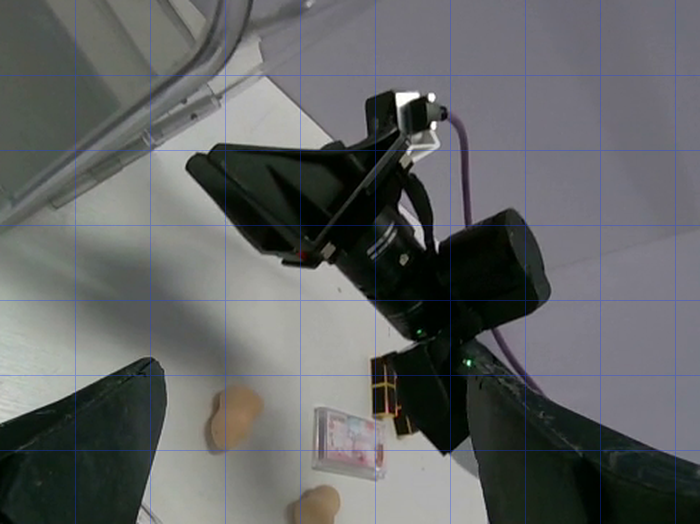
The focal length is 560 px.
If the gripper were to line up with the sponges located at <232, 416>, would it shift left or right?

left

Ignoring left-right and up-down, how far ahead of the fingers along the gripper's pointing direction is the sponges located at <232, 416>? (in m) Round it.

0.15 metres

